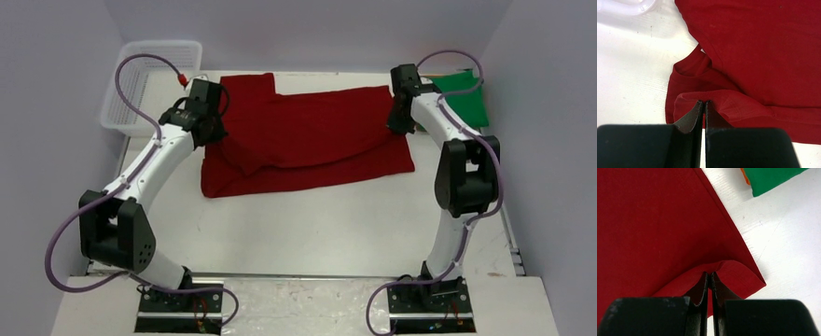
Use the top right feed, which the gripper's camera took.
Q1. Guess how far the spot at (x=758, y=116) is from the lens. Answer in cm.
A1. About 32.2 cm

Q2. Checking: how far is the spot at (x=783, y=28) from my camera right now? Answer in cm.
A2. About 28.4 cm

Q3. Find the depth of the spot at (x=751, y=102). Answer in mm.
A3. About 292 mm

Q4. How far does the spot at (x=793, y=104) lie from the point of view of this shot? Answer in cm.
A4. About 31.5 cm

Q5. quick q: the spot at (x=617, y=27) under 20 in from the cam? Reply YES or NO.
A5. YES

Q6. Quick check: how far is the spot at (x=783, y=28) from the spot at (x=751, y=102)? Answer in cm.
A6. About 17.1 cm

